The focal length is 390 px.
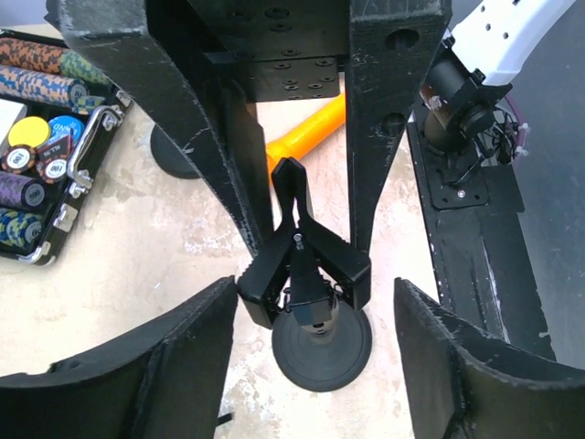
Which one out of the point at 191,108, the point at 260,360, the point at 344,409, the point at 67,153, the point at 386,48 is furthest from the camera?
the point at 67,153

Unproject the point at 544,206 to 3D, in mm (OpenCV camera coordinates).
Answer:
(311, -17, 452)

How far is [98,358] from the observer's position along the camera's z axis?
8.0 cm

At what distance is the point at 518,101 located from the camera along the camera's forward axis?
1.662 feet

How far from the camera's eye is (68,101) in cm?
53.6

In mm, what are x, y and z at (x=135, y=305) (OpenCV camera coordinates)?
(-178, 99, 470)

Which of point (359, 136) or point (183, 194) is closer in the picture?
point (359, 136)

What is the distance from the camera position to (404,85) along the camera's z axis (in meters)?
0.10

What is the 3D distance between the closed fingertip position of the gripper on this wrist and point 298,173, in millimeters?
47

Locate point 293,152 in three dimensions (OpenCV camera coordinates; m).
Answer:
(0.003, -0.082, 0.483)

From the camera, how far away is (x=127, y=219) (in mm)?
510

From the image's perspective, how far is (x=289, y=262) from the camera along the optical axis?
0.15 metres

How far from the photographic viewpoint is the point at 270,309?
0.15 meters

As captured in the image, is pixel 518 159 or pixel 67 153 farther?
pixel 67 153

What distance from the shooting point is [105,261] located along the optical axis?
19.40 inches

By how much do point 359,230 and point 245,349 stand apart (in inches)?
12.87

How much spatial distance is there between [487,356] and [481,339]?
11 mm

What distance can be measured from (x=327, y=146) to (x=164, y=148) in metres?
0.21

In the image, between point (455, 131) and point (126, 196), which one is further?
point (126, 196)

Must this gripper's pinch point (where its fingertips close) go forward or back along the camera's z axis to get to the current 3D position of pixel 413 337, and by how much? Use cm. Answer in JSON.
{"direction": "back", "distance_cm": 3.7}

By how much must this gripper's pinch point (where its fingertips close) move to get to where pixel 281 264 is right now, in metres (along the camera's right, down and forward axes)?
(-0.012, -0.008, 0.003)

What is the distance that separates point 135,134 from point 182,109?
0.49 meters

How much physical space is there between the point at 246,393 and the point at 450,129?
35.8 centimetres

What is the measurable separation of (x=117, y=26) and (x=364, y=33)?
0.165 ft

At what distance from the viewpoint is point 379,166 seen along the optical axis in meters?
0.13

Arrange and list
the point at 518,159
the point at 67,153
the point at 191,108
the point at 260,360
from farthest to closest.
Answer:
the point at 67,153 → the point at 518,159 → the point at 260,360 → the point at 191,108

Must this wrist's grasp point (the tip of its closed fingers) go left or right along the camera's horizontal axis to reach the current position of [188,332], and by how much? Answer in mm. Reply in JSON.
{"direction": "left", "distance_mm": 34}
